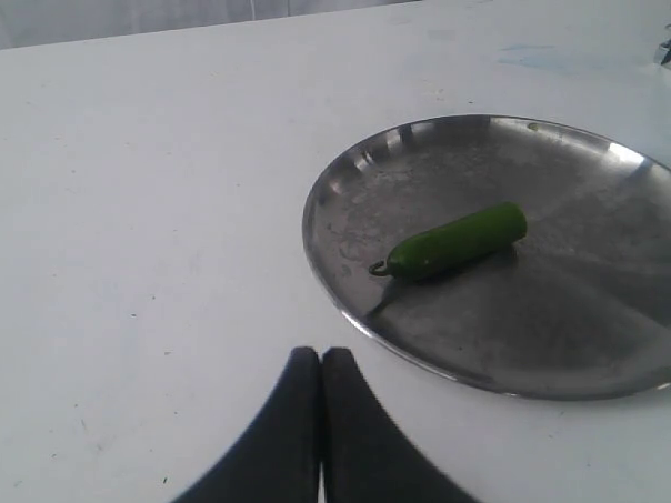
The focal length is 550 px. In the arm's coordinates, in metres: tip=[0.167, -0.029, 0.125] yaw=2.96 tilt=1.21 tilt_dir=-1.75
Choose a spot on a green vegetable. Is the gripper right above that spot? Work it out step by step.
Green vegetable: pixel (454, 240)
Going straight down, the gripper lands: below the picture
Gap right in the picture ≈ 0.077 m
Gap up in the picture ≈ 0.163 m
Picture right, in the arm's axes = (cos(yaw), sin(yaw)) = (cos(2.96), sin(2.96)) = (-0.984, 0.181)
Picture up, in the arm's axes = (-sin(yaw), cos(yaw)) = (-0.181, -0.984)
Move = gap right × picture right + gap up × picture up = 0.077 × (-0.984, 0.181) + 0.163 × (-0.181, -0.984) = (-0.105, -0.146) m
Target = tip + move = (0.167, -0.029) + (-0.105, -0.146) = (0.062, -0.175) m
Length of the move = √((-0.105)² + (-0.146)²) = 0.180 m
Lined up (within 0.02 m)? 0.180 ≥ 0.02, so no
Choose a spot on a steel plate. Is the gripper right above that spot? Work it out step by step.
Steel plate: pixel (538, 345)
Going straight down, the gripper lands: below the picture
Gap right in the picture ≈ 0.109 m
Gap up in the picture ≈ 0.103 m
Picture right, in the arm's axes = (cos(yaw), sin(yaw)) = (cos(2.96), sin(2.96)) = (-0.984, 0.181)
Picture up, in the arm's axes = (-sin(yaw), cos(yaw)) = (-0.181, -0.984)
Move = gap right × picture right + gap up × picture up = 0.109 × (-0.984, 0.181) + 0.103 × (-0.181, -0.984) = (-0.126, -0.082) m
Target = tip + move = (0.167, -0.029) + (-0.126, -0.082) = (0.041, -0.111) m
Length of the move = √((-0.126)² + (-0.082)²) = 0.150 m
Lined up (within 0.02 m)? 0.150 ≥ 0.02, so no
